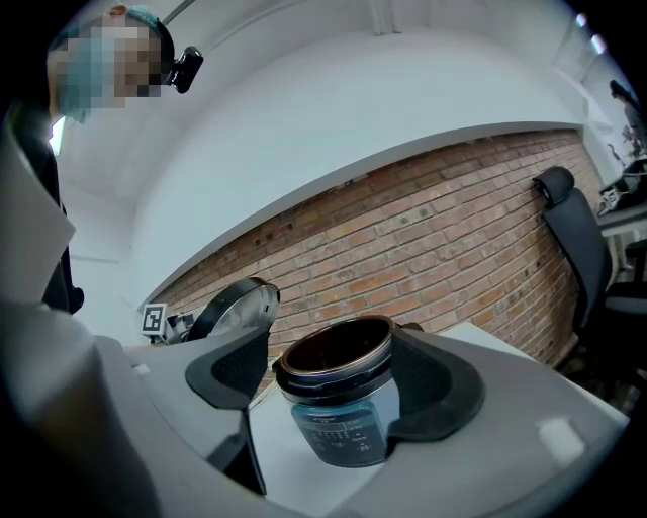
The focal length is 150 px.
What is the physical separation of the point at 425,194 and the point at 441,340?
0.635 meters

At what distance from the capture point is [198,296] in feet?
2.752

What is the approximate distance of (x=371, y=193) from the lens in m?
0.579

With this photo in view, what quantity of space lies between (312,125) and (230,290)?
2.272 feet

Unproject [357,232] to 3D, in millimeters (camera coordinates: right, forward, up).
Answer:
(126, 584, 94)

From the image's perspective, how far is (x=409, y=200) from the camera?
0.534 m

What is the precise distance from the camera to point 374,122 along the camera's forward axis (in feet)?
1.504

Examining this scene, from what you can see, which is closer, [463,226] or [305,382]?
[305,382]

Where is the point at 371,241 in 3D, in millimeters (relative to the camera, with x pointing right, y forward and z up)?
(176, 565, 57)

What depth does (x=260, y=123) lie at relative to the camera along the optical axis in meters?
0.636

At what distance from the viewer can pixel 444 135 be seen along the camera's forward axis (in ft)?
1.302

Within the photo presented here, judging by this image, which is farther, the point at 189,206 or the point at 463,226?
the point at 189,206

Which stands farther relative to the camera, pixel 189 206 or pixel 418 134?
pixel 189 206

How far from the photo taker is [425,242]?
50.6 centimetres

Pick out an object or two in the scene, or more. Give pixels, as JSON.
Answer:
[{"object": "cooker", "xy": [340, 406]}, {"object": "lid", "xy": [237, 309]}]

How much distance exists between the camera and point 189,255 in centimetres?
69.1

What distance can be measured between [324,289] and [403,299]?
0.306 meters

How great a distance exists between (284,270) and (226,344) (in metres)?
0.621
